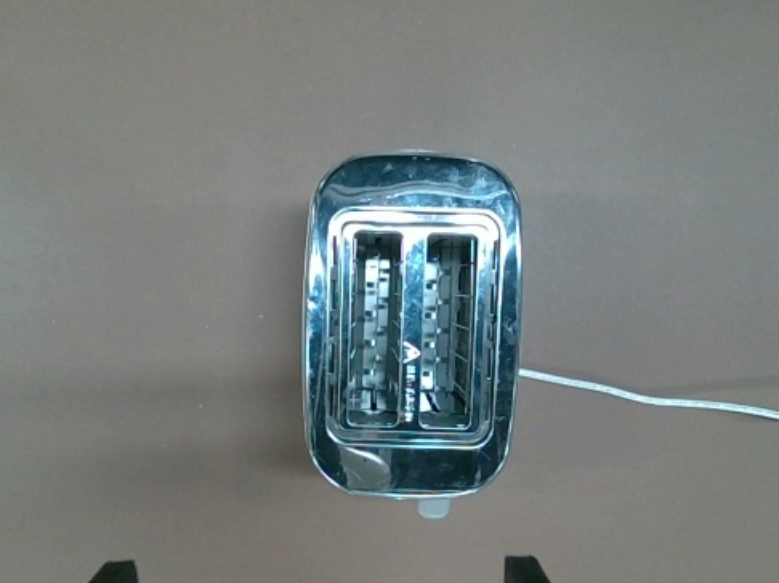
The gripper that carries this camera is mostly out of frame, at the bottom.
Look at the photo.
The side offset from the fingertips to the toaster @ [412, 341] works out to 4.9cm to the right.
Seen from the hand camera, aiming at the toaster @ [412, 341] calls for a shift up.
The toaster @ [412, 341] lies ahead of the gripper tips, along the gripper axis, by 28.3cm.
